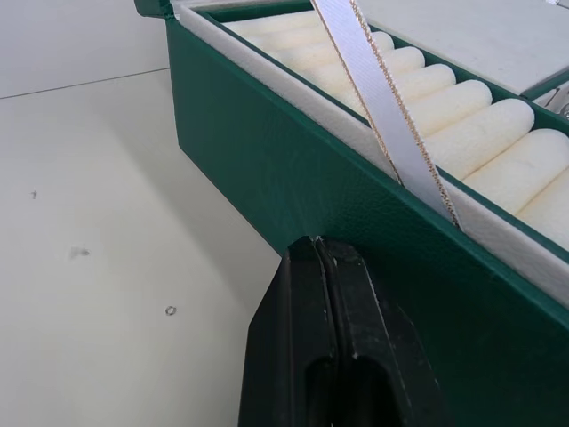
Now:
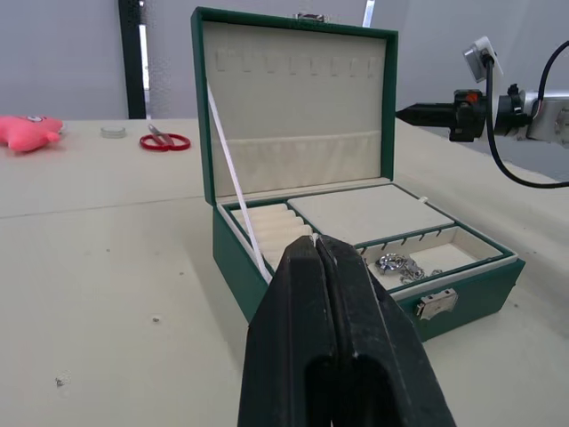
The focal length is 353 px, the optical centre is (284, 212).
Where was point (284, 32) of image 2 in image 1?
out of view
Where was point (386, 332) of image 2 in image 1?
on the gripper
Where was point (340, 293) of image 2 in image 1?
on the gripper
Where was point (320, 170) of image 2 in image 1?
out of view
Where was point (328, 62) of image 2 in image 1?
out of view
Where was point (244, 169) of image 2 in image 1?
out of view
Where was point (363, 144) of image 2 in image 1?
out of view
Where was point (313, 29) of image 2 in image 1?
out of view
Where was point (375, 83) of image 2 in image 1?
out of view
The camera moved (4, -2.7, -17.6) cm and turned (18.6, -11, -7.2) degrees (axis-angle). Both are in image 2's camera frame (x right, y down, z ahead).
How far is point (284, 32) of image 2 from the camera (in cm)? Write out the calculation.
Match in image 1: out of view, so can't triangulate
Depth ≈ 33.0 cm
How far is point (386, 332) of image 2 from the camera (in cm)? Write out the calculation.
Match in image 1: it moves with the camera, so can't triangulate
Depth ≈ 6.1 cm
